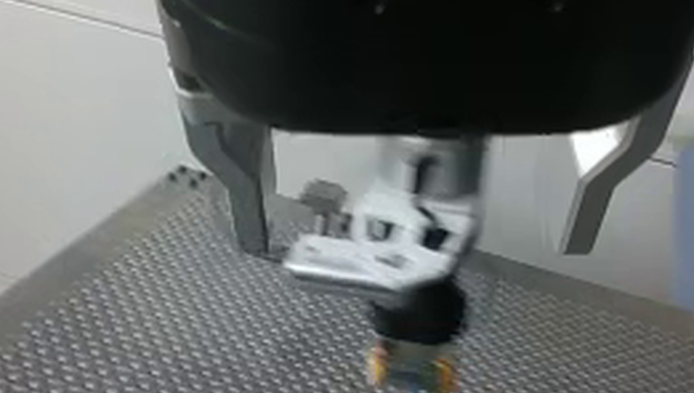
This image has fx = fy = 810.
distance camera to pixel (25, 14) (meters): 1.608
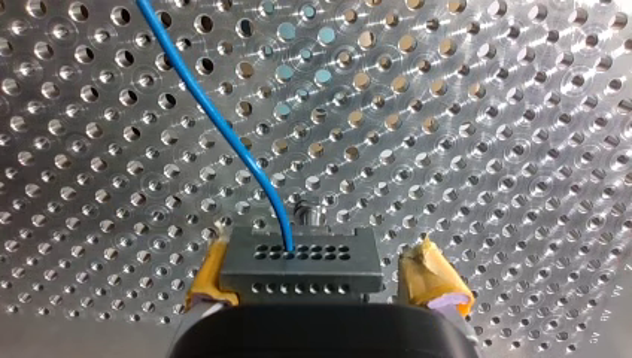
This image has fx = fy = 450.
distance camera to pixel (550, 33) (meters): 0.224
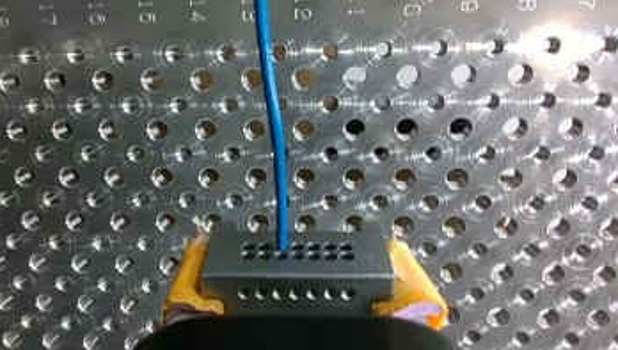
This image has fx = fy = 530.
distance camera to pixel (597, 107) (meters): 0.203
